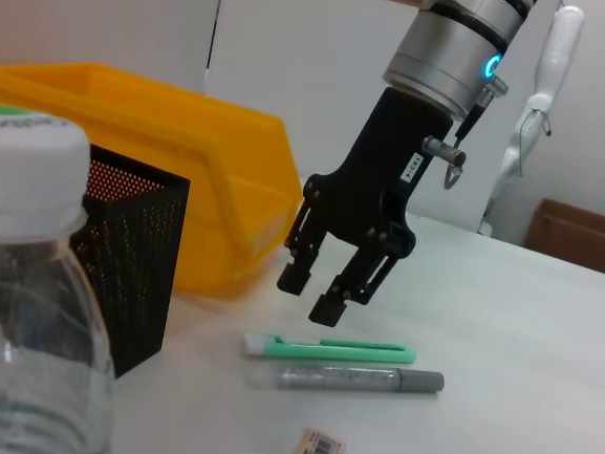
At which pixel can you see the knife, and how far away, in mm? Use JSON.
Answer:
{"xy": [329, 349], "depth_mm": 414}

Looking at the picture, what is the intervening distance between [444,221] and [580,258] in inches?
74.23

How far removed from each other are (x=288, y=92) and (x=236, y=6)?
12.7 cm

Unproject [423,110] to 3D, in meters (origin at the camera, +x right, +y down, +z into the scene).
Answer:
(0.068, -0.066, 0.364)

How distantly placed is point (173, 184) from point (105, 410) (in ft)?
0.70

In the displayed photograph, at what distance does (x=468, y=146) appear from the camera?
80.8cm

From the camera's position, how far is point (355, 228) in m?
0.38

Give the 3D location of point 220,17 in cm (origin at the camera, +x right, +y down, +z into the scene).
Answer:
(-10.7, -27.5, 84.4)

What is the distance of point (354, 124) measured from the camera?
0.84 meters

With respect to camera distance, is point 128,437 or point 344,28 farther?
point 344,28

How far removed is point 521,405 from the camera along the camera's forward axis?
0.42 metres

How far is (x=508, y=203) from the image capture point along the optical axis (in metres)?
2.79

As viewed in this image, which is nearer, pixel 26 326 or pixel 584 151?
pixel 26 326

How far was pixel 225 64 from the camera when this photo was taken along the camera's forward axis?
0.86 metres

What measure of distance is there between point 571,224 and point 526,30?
6.295 ft

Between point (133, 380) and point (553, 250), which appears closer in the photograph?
point (133, 380)

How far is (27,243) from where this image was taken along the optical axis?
12.1cm

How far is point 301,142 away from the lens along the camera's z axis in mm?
863
